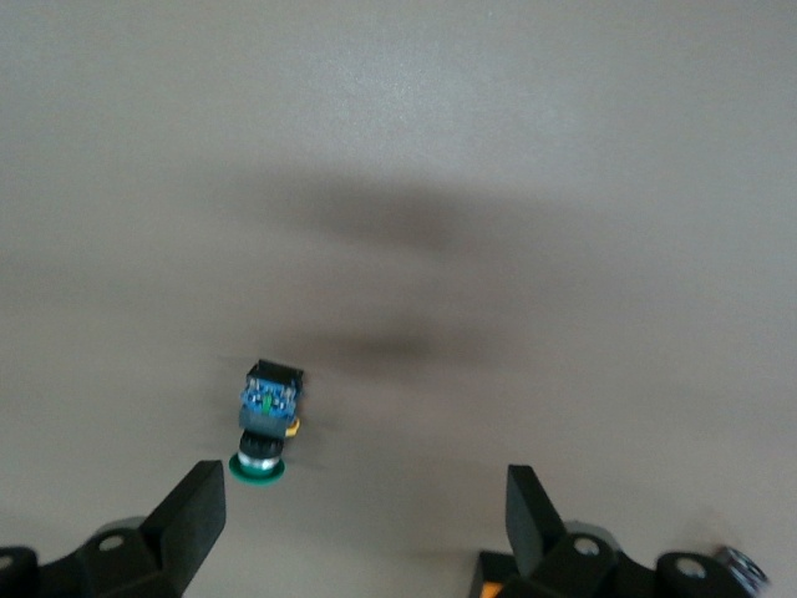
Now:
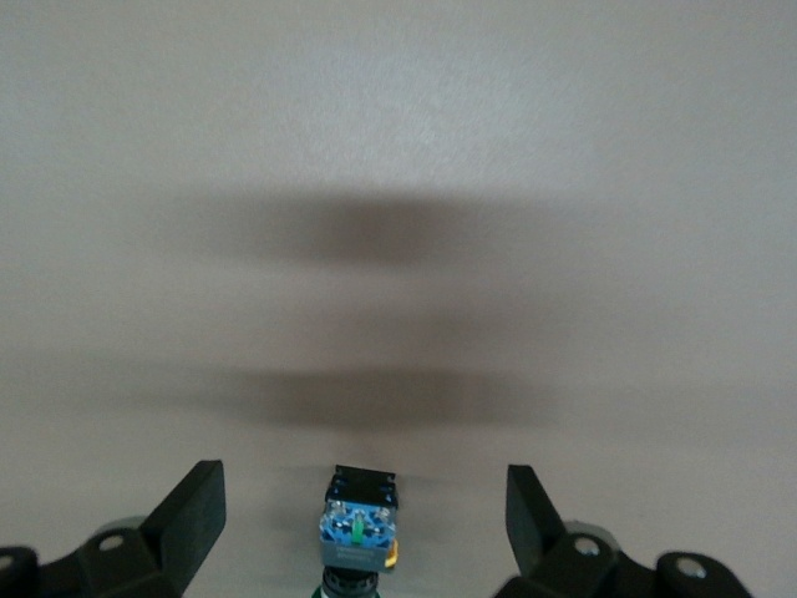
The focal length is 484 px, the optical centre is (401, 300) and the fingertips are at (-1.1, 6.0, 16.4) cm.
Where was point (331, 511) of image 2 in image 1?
[249, 386]
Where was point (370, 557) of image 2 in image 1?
[274, 425]
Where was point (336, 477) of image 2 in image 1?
[258, 366]
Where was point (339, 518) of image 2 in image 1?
[253, 392]
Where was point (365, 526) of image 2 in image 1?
[272, 400]
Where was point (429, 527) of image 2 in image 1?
[330, 415]
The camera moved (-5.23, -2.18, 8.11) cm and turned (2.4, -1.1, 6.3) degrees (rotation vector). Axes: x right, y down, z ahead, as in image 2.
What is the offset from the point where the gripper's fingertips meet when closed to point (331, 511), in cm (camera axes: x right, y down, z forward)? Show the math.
In image 1: (249, 386)
Lens distortion: small
Corrected for the turn = (249, 386) rotated by (-2.4, 1.1, -6.3) degrees = (269, 422)
Parallax in y = 422 - 511 = -89 px
Pixels from centre = 422 - 300 = 122 px
Depth = (focal length · move down - pixels from centre · move ahead) / parallax = (484 · (-2.18) - 122 · 8.11) / (-89) = (-1055.12 - 989.42) / (-89) = -2044.54 / (-89) = 23.0 cm
Right of the camera = (x - centre x) · depth / focal length = (331 - 401) · 23.0 / 484 = -3.3 cm
Down from the camera = (y - centre y) · depth / focal length = (511 - 300) · 23.0 / 484 = 10.0 cm
From the fingertips = (right, down, depth) - fingertips = (-3.3, 10.0, 23.0) - (-1.1, 6.0, 16.4) = (-2.2, 4.0, 6.6) cm
Between the fingers? no
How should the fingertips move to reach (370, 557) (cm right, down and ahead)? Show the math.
In image 1: (274, 425)
Lens distortion: small
Corrected for the turn = (274, 425) rotated by (-2.4, 1.1, -6.3) degrees = (298, 459)
Parallax in y = 459 - 557 = -98 px
Pixels from centre = 459 - 300 = 159 px
Depth = (focal length · move down - pixels from centre · move ahead) / parallax = (484 · (-2.18) - 159 · 8.11) / (-98) = (-1055.12 - 1289.49) / (-98) = -2344.61 / (-98) = 23.9 cm
Right of the camera ≈ -1.6 cm
Down from the camera ≈ 12.8 cm
From the fingertips = (right, down, depth) - fingertips = (-1.6, 12.8, 23.9) - (-1.1, 6.0, 16.4) = (-0.5, 6.8, 7.5) cm
Between the fingers? no
